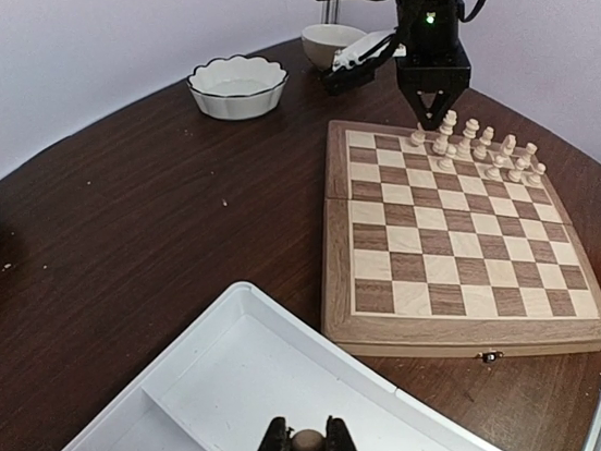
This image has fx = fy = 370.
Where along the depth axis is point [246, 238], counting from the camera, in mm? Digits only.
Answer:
340
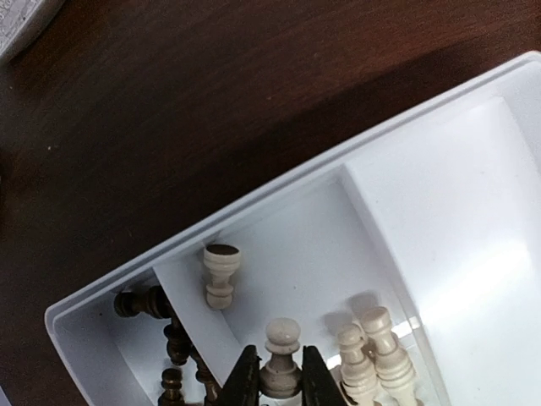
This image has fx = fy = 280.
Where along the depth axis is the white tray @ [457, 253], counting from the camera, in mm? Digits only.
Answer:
112
